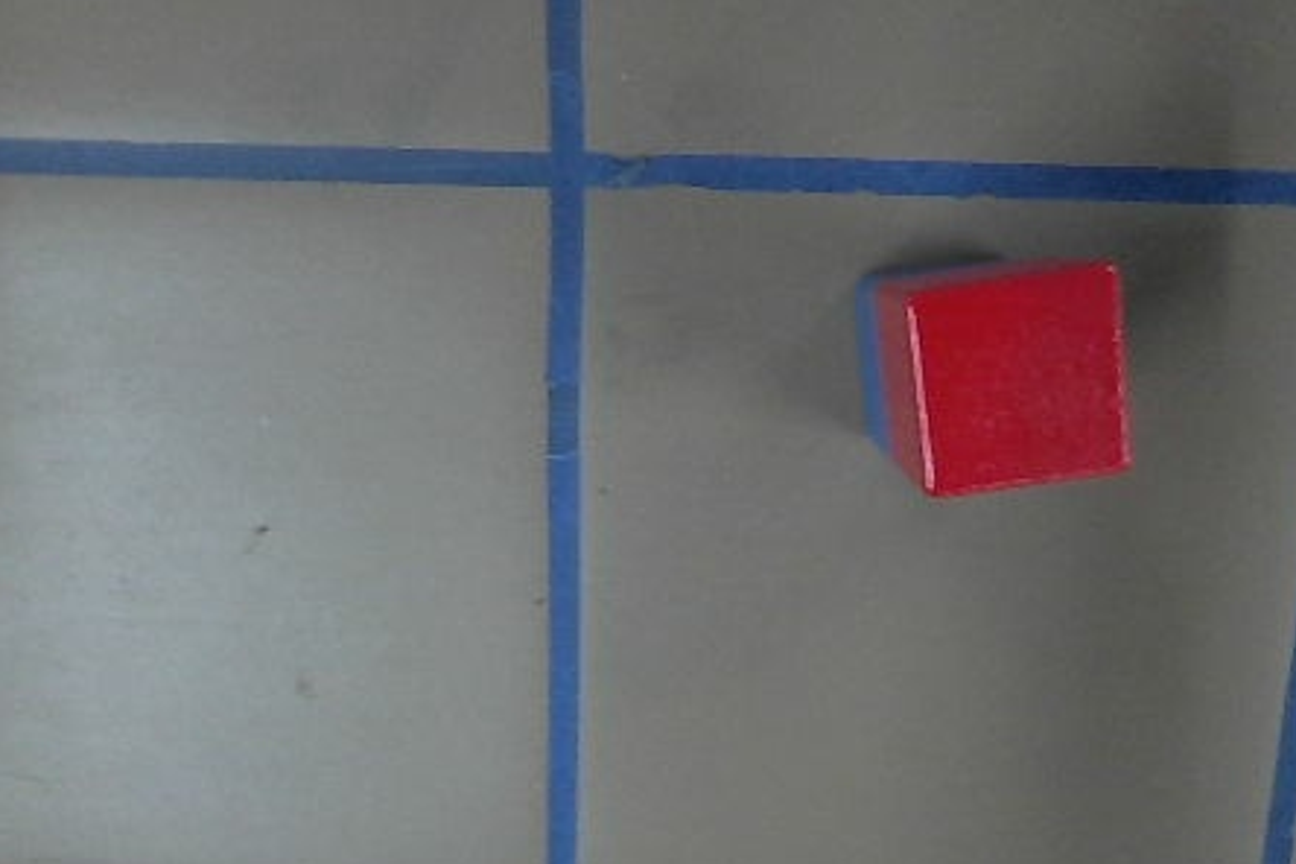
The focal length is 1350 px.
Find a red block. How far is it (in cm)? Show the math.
Location: (1008, 375)
Endpoints: (986, 267), (1004, 485)
Span in the image = sqrt((1004 - 986)**2 + (485 - 267)**2) = 219 px
True span ~ 5.2 cm
Distance = focal length * true span / span in the image = 1350 * 5.2 / 219 = 32.1 cm
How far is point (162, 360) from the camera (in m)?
0.408
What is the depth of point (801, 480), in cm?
42.0
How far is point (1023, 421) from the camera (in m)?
0.321
